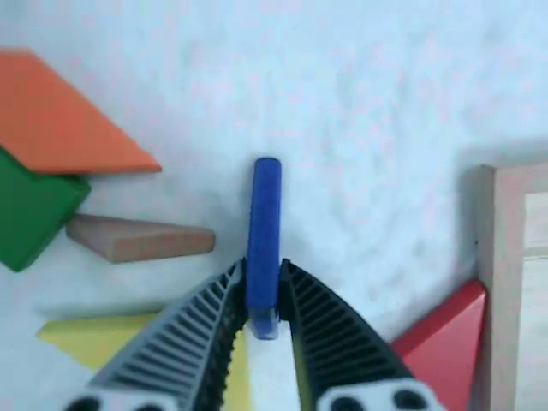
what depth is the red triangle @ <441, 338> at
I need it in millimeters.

131 millimeters

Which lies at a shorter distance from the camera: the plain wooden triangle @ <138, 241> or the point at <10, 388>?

The plain wooden triangle @ <138, 241>

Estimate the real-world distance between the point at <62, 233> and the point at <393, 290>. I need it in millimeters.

112 millimeters

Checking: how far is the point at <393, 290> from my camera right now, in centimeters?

13.4 centimeters

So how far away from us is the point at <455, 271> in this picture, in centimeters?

13.3 centimeters

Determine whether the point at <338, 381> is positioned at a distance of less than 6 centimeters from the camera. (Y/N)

N

